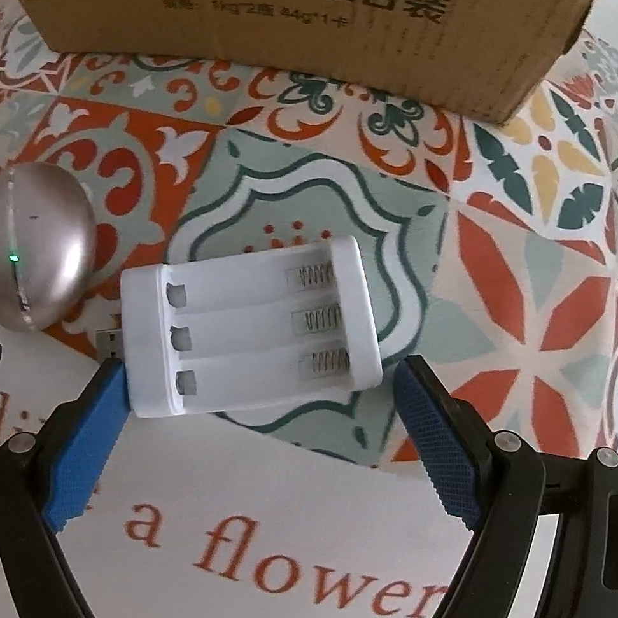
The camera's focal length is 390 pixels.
> Find the true width of the white battery charger. Use a full sentence.
The white battery charger is approximately 1.8 in in width.
> In this picture, how far from the camera is the white battery charger? Use a full sentence.
The picture puts the white battery charger at a depth of 4.4 in.
